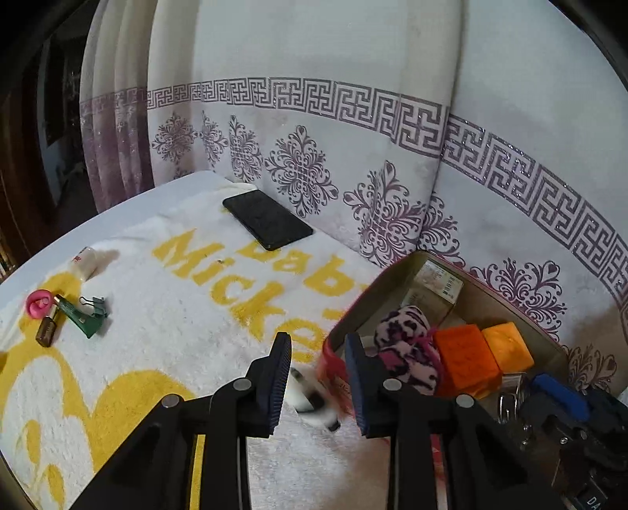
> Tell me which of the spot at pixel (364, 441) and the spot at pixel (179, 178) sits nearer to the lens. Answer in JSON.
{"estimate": "spot at pixel (364, 441)"}
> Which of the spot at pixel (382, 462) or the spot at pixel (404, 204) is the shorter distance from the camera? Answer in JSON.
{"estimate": "spot at pixel (382, 462)"}
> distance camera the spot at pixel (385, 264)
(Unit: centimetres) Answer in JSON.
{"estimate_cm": 29.8}
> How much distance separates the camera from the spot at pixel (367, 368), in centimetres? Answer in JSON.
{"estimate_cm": 9.1}
